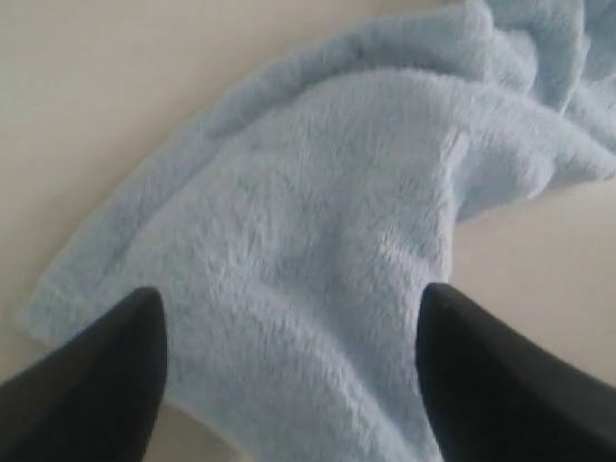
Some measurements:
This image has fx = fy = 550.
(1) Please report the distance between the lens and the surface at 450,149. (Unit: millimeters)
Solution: 221
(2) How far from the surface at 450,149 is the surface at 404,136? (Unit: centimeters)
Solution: 1.9
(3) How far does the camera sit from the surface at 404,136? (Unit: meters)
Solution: 0.225
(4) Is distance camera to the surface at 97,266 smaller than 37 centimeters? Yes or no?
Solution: yes
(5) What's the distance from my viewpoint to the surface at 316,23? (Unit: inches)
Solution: 10.0
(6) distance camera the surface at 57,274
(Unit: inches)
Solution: 7.3
